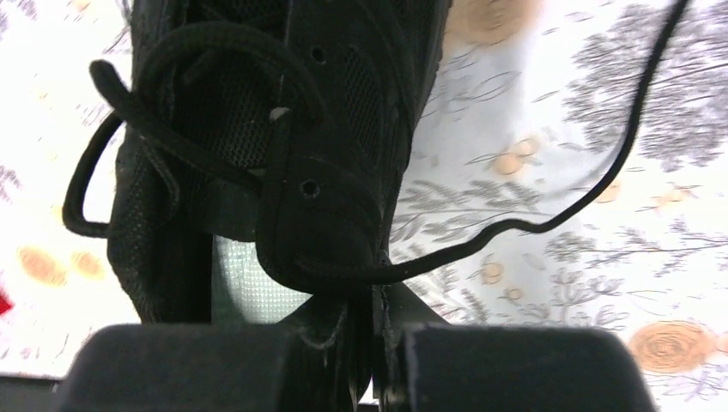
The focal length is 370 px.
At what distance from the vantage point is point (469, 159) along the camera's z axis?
0.179 m

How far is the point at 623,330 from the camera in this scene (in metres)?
0.203

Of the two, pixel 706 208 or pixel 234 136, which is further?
pixel 706 208

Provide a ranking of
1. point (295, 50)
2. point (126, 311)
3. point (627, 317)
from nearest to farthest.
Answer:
point (295, 50)
point (627, 317)
point (126, 311)

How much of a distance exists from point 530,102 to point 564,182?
0.042m

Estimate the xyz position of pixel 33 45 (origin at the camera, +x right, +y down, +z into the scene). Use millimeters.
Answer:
(-175, -86, 192)

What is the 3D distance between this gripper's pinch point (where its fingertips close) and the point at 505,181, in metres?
0.081

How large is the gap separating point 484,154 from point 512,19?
0.058 metres

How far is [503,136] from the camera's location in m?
0.171

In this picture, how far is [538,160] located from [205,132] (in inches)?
5.71

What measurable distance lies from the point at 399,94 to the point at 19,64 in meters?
0.218

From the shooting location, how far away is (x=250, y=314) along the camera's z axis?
10.9 cm

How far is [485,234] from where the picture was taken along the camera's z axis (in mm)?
193

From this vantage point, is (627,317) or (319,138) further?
(627,317)

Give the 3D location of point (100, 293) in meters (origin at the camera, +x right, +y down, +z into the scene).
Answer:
(-0.192, 0.060, 0.265)

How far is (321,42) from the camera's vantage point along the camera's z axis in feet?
0.308

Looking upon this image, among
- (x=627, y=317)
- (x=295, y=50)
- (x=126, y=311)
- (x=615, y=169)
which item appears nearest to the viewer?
(x=295, y=50)

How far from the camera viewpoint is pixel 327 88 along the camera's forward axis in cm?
9.5

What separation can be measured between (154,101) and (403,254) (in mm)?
149

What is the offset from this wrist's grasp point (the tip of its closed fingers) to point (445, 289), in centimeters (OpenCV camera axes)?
(4.5, 2.7, 6.3)

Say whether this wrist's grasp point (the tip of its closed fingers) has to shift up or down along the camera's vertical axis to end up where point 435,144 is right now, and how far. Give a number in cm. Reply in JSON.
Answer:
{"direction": "up", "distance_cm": 5.0}

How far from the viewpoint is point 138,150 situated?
8.9cm

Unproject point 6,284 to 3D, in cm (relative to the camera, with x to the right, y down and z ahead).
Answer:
(-27.3, 5.6, 27.8)

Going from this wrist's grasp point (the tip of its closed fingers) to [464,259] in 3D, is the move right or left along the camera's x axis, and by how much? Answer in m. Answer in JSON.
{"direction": "right", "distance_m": 0.054}

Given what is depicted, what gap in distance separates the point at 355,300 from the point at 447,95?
112 millimetres

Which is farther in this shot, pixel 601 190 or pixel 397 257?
pixel 397 257

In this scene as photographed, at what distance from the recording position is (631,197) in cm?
17.3
